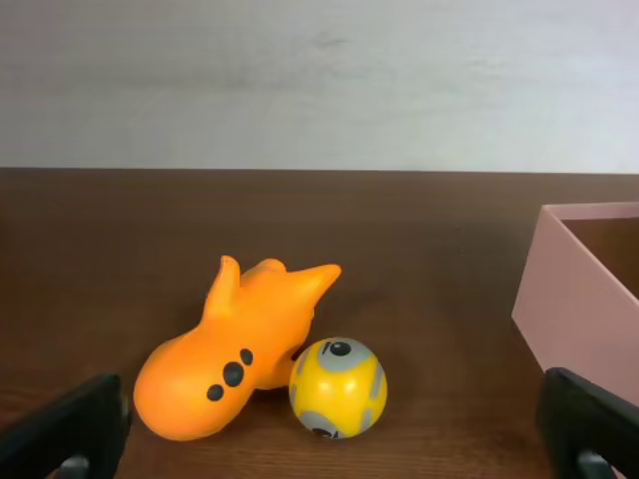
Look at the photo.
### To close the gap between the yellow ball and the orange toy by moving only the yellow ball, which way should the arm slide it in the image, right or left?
left

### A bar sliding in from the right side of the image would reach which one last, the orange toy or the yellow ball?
the orange toy

